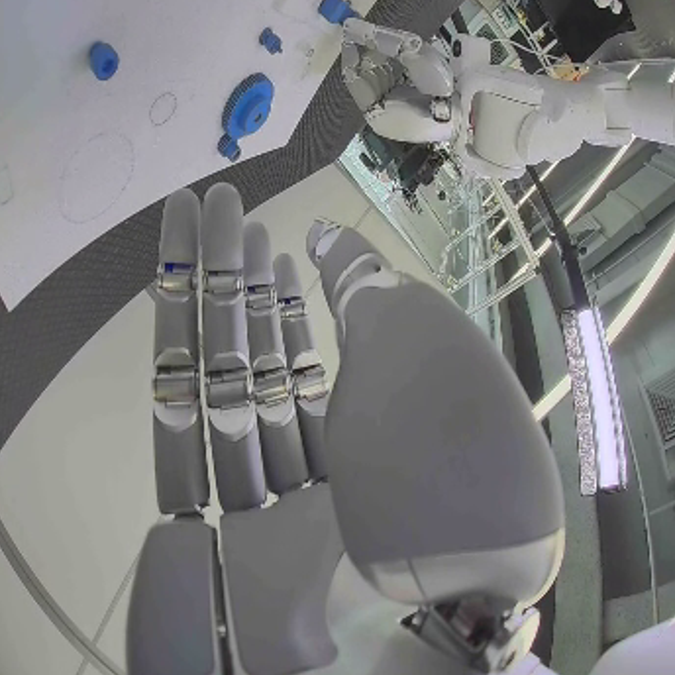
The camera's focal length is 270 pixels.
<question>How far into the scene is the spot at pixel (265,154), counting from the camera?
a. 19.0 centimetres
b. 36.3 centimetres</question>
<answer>b.</answer>
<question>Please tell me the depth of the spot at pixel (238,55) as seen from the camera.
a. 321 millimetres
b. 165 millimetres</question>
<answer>b.</answer>
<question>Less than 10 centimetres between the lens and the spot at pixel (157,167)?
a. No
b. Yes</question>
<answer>a.</answer>
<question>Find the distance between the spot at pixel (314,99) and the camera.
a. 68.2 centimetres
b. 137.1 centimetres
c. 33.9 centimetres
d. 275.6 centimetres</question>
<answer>c.</answer>
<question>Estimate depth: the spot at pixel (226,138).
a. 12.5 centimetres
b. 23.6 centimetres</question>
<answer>b.</answer>
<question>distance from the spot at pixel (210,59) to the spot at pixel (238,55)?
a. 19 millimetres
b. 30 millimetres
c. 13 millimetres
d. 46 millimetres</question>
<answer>b.</answer>
